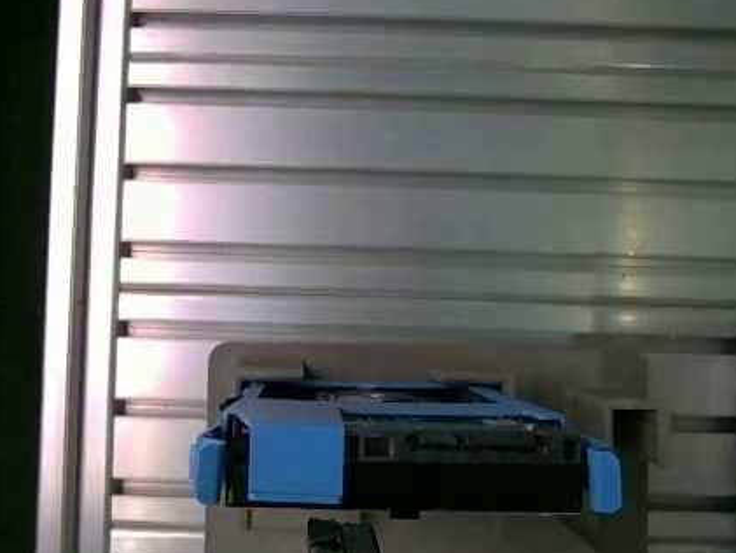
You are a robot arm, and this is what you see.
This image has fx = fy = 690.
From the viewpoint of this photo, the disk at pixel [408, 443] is 7.7 inches away.
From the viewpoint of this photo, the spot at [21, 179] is 44.4 inches away.
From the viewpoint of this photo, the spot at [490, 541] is 13.5 inches away.
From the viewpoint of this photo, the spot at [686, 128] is 14.6 inches away.
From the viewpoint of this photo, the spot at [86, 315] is 13.6 inches away.
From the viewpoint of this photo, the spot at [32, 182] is 44.4 inches away.
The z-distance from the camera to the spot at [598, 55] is 14.5 inches.
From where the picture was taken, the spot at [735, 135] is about 14.7 inches away.
